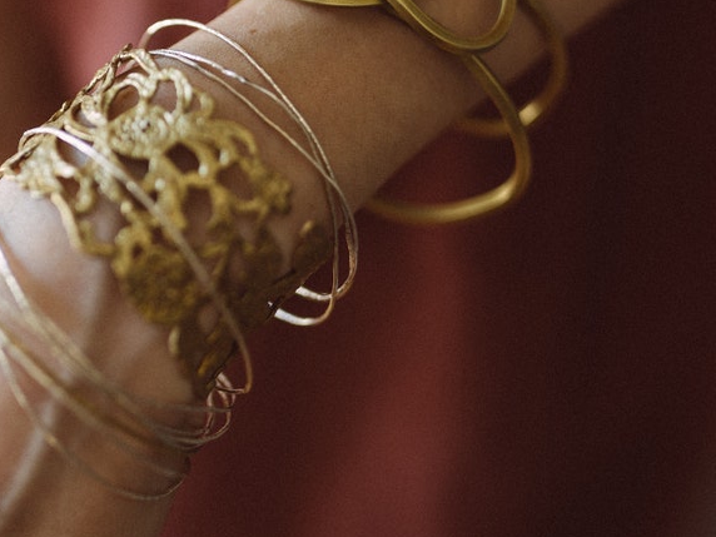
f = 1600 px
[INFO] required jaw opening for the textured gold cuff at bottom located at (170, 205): 4 cm.
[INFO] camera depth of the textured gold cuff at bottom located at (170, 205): 29 cm.
